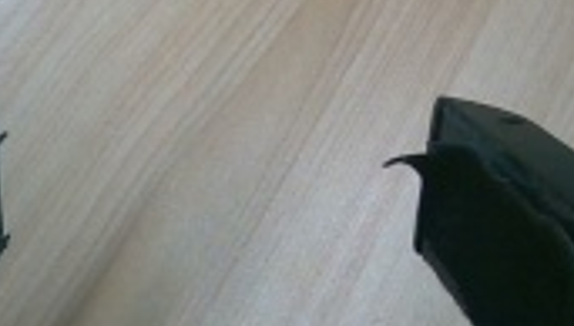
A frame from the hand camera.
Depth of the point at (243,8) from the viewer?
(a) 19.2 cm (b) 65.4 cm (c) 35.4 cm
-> (a) 19.2 cm
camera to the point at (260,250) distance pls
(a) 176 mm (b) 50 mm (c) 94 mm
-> (a) 176 mm
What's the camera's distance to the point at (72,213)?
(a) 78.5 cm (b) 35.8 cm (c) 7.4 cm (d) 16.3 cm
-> (d) 16.3 cm
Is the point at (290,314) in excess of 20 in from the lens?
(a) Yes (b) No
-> (b) No
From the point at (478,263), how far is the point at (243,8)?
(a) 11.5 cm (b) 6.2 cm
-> (a) 11.5 cm
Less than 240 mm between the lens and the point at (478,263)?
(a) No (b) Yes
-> (b) Yes
